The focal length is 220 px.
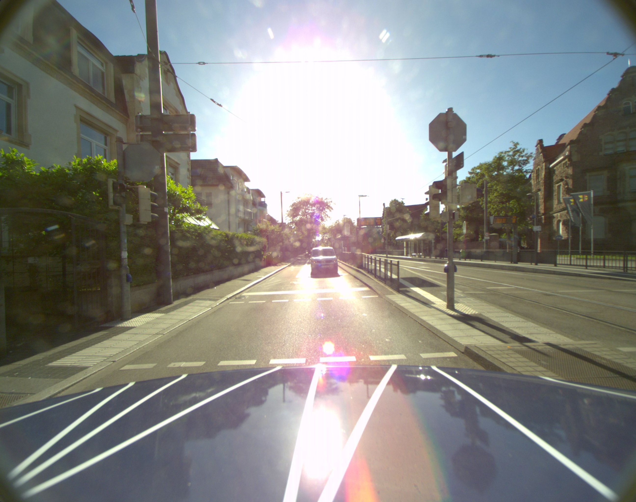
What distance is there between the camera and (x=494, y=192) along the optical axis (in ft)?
110

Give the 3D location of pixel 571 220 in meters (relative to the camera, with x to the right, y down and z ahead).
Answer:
(26.92, -3.45, 23.82)

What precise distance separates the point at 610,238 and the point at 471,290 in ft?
108

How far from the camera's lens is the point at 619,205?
81.7 ft

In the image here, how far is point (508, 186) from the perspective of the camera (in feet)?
102

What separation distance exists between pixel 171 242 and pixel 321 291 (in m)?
5.37

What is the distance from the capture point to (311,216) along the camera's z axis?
62636 millimetres

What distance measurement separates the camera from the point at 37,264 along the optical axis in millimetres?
5071

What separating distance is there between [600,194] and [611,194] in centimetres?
88

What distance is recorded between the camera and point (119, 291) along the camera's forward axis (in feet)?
16.1

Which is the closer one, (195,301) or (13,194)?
(13,194)

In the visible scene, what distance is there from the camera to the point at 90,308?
5040mm

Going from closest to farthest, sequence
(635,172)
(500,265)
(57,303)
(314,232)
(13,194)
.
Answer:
(13,194), (57,303), (500,265), (635,172), (314,232)

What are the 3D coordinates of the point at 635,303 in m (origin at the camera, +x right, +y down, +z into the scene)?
(8.05, 1.28, 5.69)

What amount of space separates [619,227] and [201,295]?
4166cm

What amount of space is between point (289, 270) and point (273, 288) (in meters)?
8.67

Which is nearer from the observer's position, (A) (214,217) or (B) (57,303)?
(B) (57,303)

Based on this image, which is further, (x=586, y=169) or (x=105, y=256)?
(x=586, y=169)

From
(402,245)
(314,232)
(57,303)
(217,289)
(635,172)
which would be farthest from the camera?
(314,232)

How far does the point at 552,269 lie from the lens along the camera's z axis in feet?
37.5

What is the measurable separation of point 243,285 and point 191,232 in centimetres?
348

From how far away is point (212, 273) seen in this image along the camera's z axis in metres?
9.91

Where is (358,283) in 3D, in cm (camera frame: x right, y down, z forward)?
(178, 137, 1023)
